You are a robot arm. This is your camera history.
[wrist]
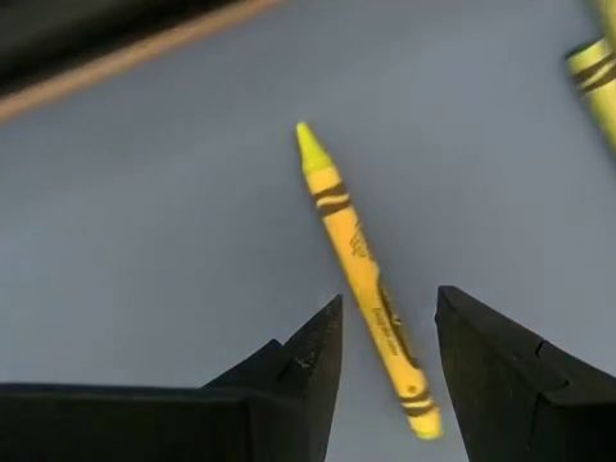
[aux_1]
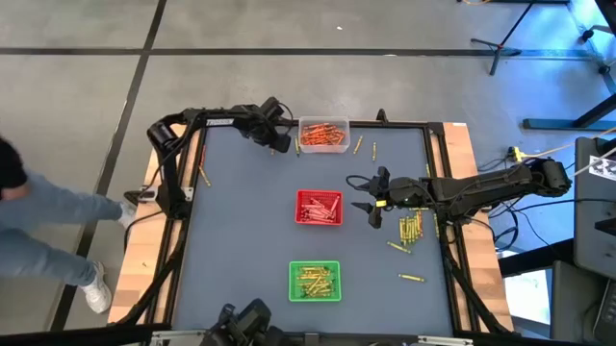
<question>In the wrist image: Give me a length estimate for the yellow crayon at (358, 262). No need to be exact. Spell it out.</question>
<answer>Ninety-four millimetres</answer>
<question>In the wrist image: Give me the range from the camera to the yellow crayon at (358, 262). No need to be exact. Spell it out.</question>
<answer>One hundred ten millimetres</answer>
